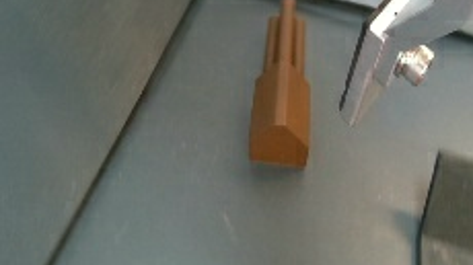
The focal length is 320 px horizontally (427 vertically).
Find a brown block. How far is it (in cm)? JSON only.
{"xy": [280, 126], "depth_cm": 19.6}
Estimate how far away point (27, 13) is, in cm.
19.8
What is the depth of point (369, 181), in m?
0.218
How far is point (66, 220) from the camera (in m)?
0.195
